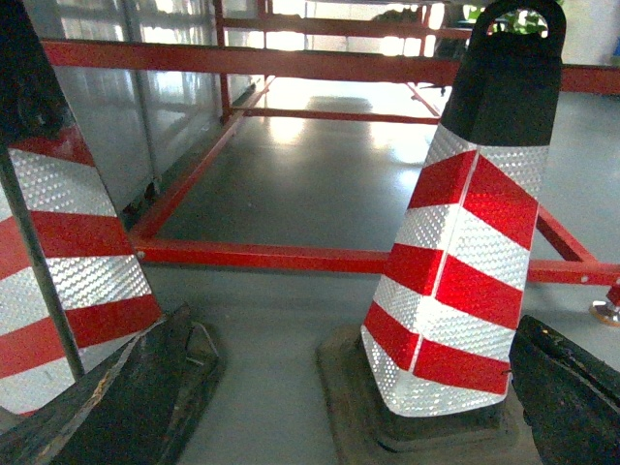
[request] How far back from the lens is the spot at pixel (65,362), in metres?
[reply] Around 0.471 m.
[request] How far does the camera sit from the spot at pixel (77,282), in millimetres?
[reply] Around 468 mm.
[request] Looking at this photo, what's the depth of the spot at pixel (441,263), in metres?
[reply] Around 0.499 m.
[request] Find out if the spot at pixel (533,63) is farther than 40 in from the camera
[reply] No.
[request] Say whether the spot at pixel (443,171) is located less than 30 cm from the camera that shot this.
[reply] No.
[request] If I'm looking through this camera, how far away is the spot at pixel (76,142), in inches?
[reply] Around 18.4 in.
